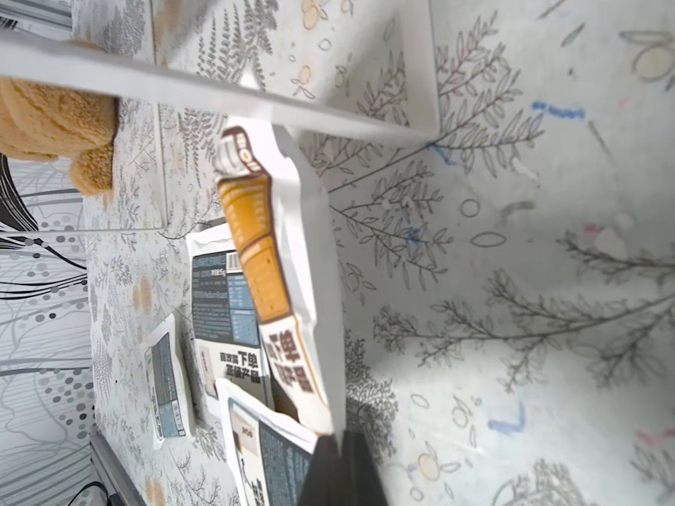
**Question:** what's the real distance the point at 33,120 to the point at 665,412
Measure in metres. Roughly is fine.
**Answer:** 0.53 m

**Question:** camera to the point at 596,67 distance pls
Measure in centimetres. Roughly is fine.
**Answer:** 9 cm

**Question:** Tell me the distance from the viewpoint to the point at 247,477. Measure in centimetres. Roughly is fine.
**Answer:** 23 cm

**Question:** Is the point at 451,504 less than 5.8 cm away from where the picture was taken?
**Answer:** No

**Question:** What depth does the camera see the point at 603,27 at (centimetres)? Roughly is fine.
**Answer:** 9 cm

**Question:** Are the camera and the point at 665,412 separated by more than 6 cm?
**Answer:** Yes

